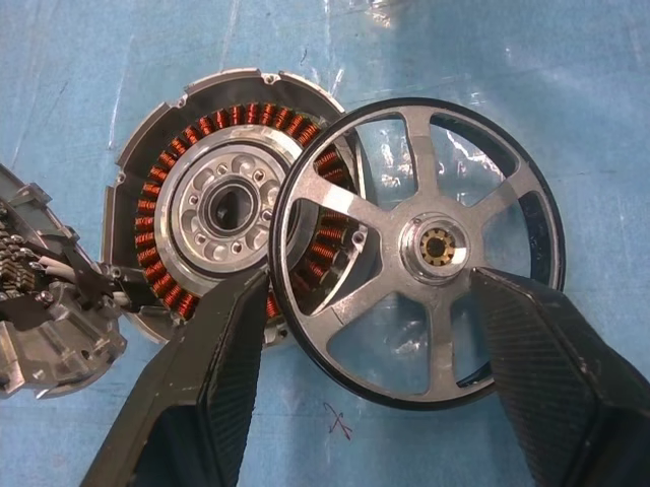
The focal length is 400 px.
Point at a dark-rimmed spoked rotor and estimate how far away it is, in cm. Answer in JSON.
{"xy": [432, 238], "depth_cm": 10.5}
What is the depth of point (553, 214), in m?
0.110
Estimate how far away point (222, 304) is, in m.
0.083
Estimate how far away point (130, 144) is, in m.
0.141
